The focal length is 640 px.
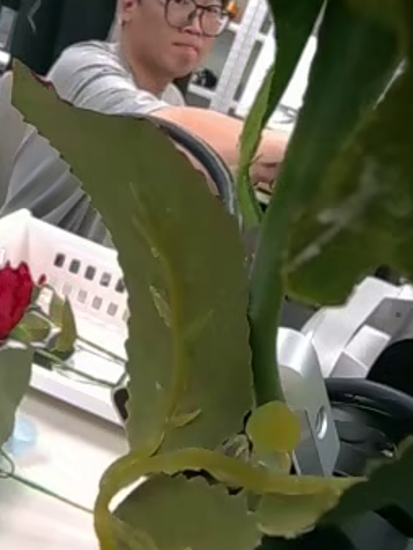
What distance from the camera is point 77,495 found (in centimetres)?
60.7

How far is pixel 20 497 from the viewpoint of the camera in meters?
0.575

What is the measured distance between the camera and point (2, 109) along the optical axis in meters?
1.481

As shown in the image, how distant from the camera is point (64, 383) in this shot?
0.702 metres

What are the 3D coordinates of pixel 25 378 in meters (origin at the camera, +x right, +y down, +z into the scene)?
(-0.176, 0.100, 0.609)

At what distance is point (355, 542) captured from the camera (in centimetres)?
17.1

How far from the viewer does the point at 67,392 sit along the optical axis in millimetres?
703

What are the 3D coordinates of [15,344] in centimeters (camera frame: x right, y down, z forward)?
(-23.4, 8.5, 76.9)

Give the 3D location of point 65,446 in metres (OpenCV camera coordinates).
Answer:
(-0.149, 0.181, 0.667)

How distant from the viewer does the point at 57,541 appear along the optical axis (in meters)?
0.548

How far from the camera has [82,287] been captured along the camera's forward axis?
3.070 feet

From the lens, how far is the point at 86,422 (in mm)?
720
